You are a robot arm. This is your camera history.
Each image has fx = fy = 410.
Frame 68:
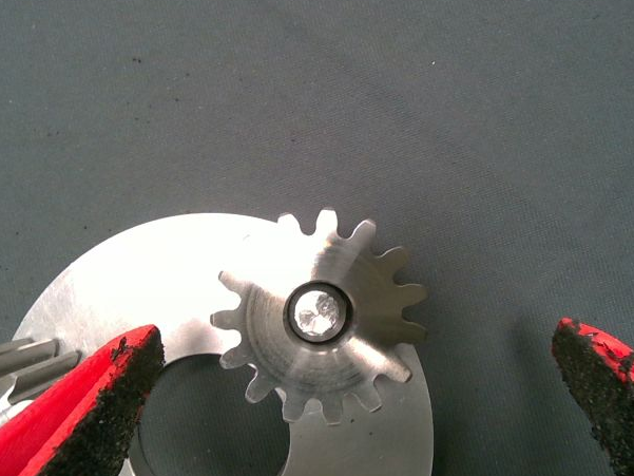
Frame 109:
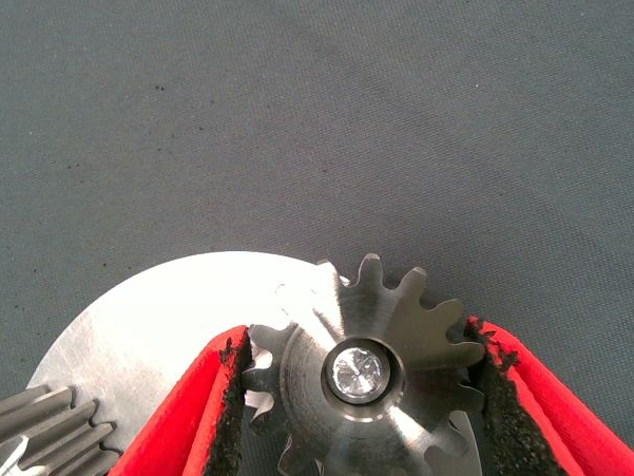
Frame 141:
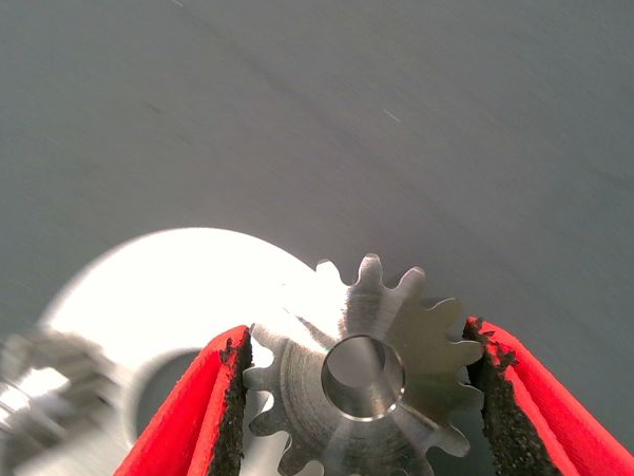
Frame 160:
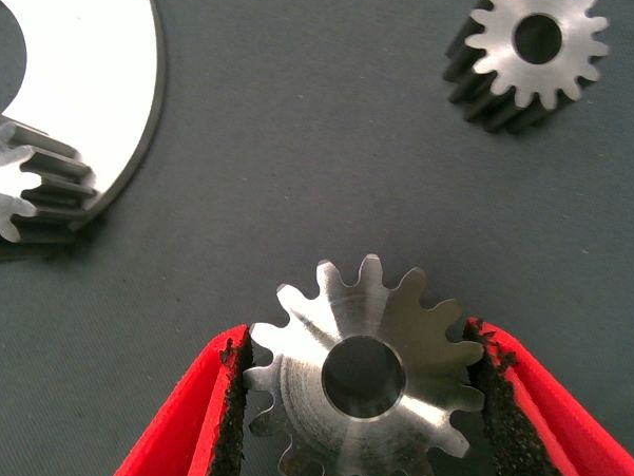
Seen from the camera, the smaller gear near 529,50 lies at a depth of 12.7 centimetres.
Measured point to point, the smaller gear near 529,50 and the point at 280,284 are 11.1 centimetres apart.
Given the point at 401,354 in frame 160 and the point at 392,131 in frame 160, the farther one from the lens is the point at 392,131 in frame 160.
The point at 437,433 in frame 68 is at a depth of 12.6 centimetres.
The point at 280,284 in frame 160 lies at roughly 13.7 centimetres from the camera.
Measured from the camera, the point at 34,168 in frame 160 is 11.7 centimetres away.
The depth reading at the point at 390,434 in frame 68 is 12.2 centimetres.
